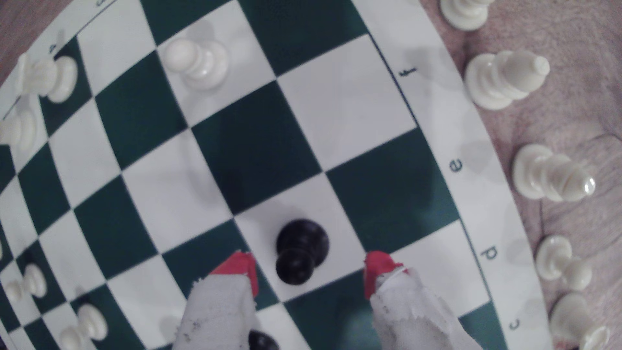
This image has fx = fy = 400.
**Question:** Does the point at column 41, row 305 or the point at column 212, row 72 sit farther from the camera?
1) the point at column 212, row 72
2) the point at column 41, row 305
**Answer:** 2

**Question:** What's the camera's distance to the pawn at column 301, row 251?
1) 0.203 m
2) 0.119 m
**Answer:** 2

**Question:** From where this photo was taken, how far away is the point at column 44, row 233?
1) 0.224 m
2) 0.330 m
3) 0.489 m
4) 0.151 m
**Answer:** 4

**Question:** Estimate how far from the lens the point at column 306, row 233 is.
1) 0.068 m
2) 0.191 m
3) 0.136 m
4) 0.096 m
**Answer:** 3

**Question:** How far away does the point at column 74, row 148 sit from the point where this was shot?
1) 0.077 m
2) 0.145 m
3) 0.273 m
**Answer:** 2

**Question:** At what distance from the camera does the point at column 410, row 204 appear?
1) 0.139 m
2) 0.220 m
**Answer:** 1

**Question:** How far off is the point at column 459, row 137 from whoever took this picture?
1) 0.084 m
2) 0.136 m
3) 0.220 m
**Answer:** 2

